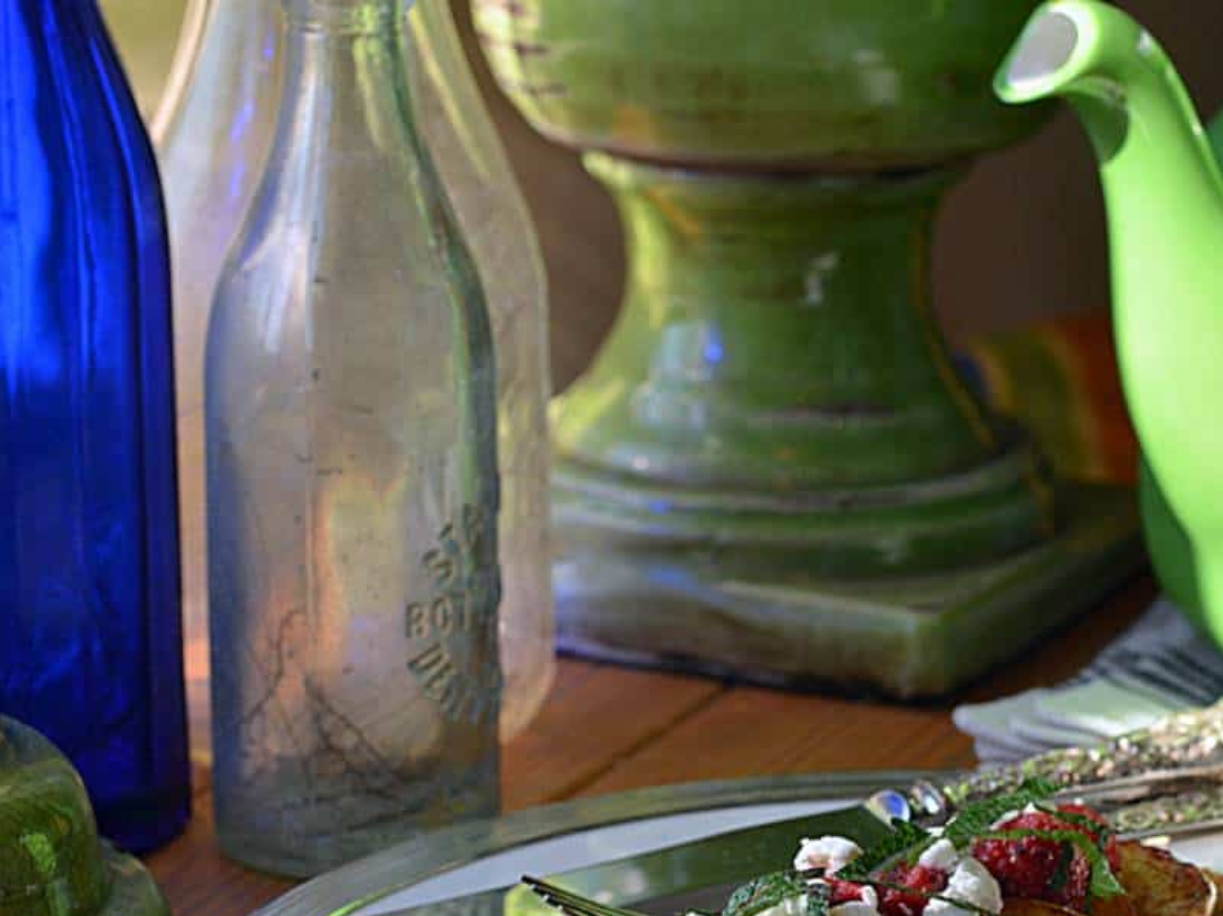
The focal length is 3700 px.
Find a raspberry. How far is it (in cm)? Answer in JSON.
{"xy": [1036, 861], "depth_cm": 64.4}
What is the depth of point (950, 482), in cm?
85.2
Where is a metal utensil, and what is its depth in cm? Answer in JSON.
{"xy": [929, 800], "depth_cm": 70.6}
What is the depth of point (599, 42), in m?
0.808
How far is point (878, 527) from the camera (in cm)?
83.8
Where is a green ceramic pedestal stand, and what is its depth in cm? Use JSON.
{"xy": [803, 451], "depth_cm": 84.4}
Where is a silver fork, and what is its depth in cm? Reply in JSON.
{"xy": [1119, 818], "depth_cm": 71.3}
